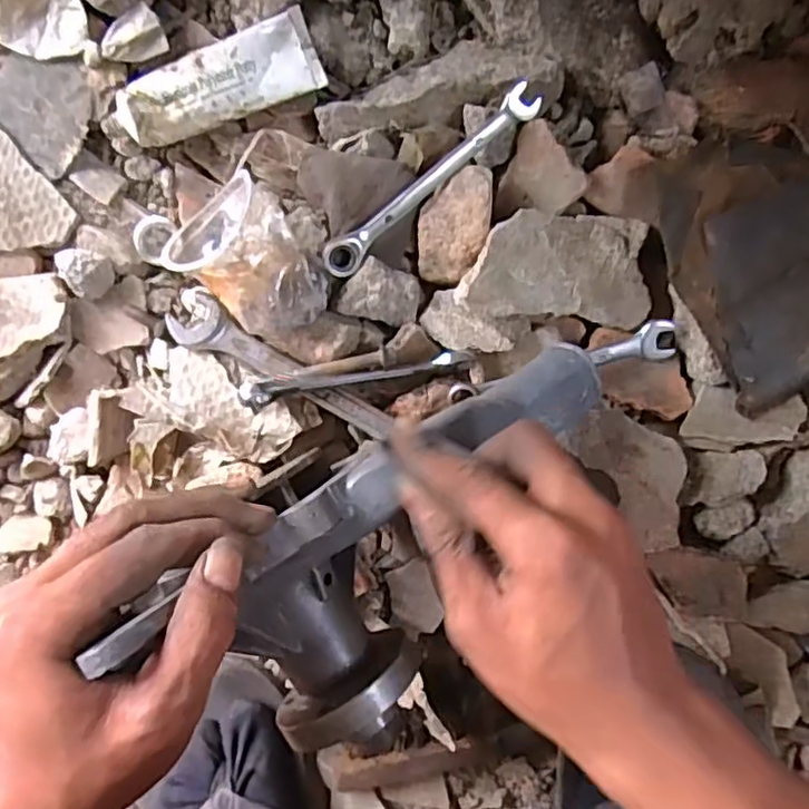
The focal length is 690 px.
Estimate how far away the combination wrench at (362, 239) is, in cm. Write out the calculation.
Edges: (331, 275), (537, 96)
Actual size parallel to the image plane ≈ 16.3 cm
Apparent size = √((537 - 331)² + (275 - 96)²) = 273 px
Depth = focal length × actual size / apparent size = 690 × 16.3 / 273 = 41.2 cm
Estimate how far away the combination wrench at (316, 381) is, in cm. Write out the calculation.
Edges: (239, 396), (473, 359)
Actual size parallel to the image plane ≈ 14.6 cm
Apparent size = √((473 - 239)² + (396 - 359)²) = 237 px
Depth = focal length × actual size / apparent size = 690 × 14.6 / 237 = 42.5 cm
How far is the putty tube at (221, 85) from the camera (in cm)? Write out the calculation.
Edges: (118, 121), (313, 45)
Actual size parallel to the image plane ≈ 12.2 cm
Apparent size = √((313 - 118)² + (121 - 45)²) = 209 px
Depth = focal length × actual size / apparent size = 690 × 12.2 / 209 = 40.3 cm
